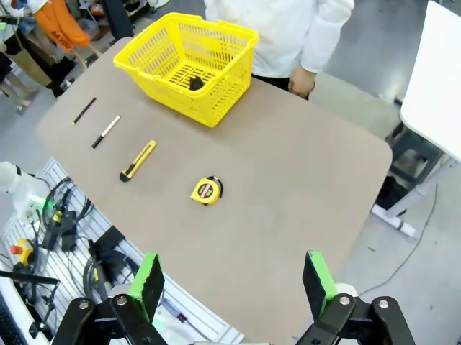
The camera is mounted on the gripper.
> From this photo, how wide is the tape measure at (207, 192)? (Unit: centimetres)
I'd say 6.4 cm.
> How far is the yellow plastic basket at (183, 47) from the tape measure at (207, 192)? (Unit: centimetres)
I get 51.7 cm.
> Now determine: the tape measure at (207, 192) or the yellow plastic basket, which is farther from the camera?
The yellow plastic basket is further.
